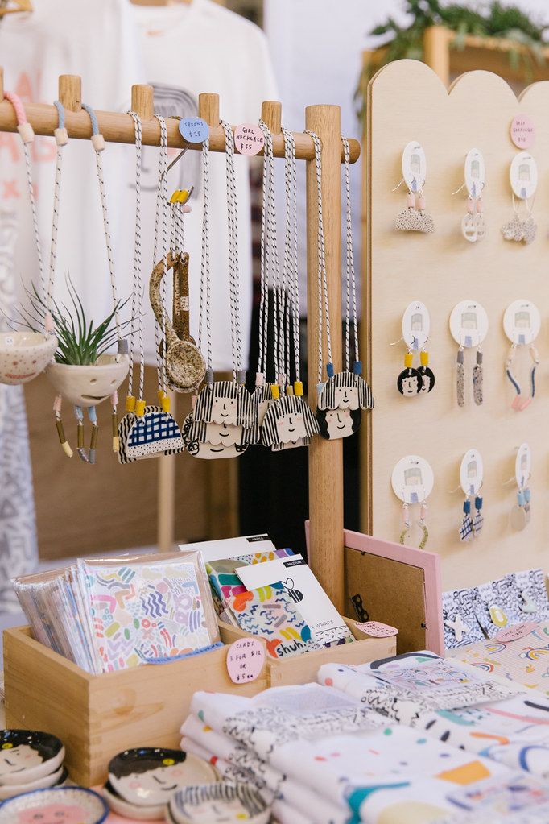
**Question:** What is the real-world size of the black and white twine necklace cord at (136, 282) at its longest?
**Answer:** It measures roughly 1.1 feet.

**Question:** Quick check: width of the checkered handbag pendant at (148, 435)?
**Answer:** 0.2 feet wide.

